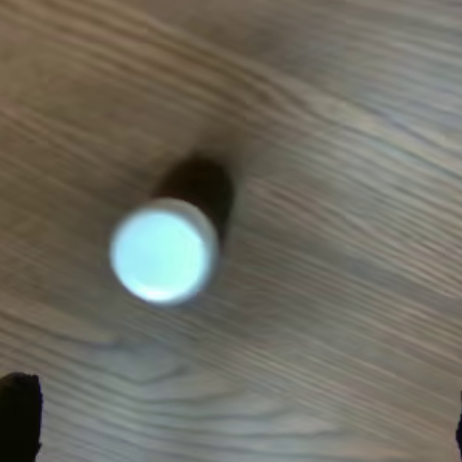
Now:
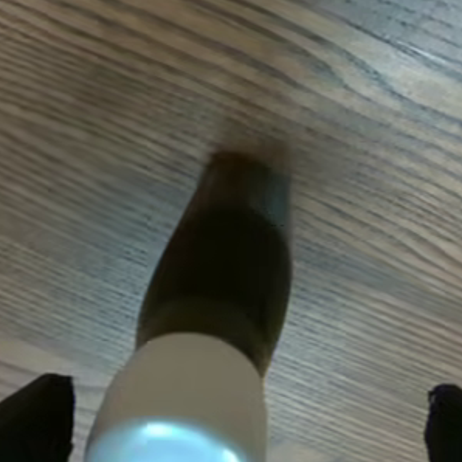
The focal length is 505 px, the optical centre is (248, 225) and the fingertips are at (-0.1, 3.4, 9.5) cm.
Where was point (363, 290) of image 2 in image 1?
[298, 254]
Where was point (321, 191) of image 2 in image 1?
[267, 180]
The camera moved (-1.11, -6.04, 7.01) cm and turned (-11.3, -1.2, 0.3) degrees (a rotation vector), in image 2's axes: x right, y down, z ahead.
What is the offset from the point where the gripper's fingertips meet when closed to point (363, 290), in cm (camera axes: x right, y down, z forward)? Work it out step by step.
Same point in image 1: (298, 254)
Lens distortion: small
Corrected for the turn = (298, 254) rotated by (11.3, 1.2, -0.3) degrees = (309, 154)
Parallax in y = 154 - 290 = -136 px
Pixels from centre = 154 - 225 = -71 px
Depth = (focal length · move down - pixels from centre · move ahead) / parallax = (505 · (-6.04) - (-71) · 7.01) / (-136) = (-3050.2 - (-497.71)) / (-136) = -2552.49 / (-136) = 18.8 cm
Right of the camera = (x - centre x) · depth / focal length = (363 - 248) · 18.8 / 505 = 4.3 cm
Down from the camera = (y - centre y) · depth / focal length = (290 - 225) · 18.8 / 505 = 2.4 cm
From the fingertips = (right, down, depth) - fingertips = (4.3, 2.4, 18.8) - (-0.1, 3.4, 9.5) = (4.4, -1.0, 9.3) cm
Would closing now pinch that exact spot? no
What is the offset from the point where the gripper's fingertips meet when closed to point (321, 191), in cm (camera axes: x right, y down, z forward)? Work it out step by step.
Same point in image 1: (267, 180)
Lens distortion: small
Corrected for the turn = (267, 180) rotated by (11.3, 1.2, -0.3) degrees = (278, 76)
Parallax in y = 76 - 191 = -115 px
Pixels from centre = 76 - 225 = -149 px
Depth = (focal length · move down - pixels from centre · move ahead) / parallax = (505 · (-6.04) - (-149) · 7.01) / (-115) = (-3050.2 - (-1044.49)) / (-115) = -2005.71 / (-115) = 17.4 cm
Right of the camera = (x - centre x) · depth / focal length = (321 - 248) · 17.4 / 505 = 2.5 cm
Down from the camera = (y - centre y) · depth / focal length = (191 - 225) · 17.4 / 505 = -1.2 cm
From the fingertips = (right, down, depth) - fingertips = (2.5, -1.2, 17.4) - (-0.1, 3.4, 9.5) = (2.6, -4.6, 7.9) cm
Would closing now pinch that exact spot? no
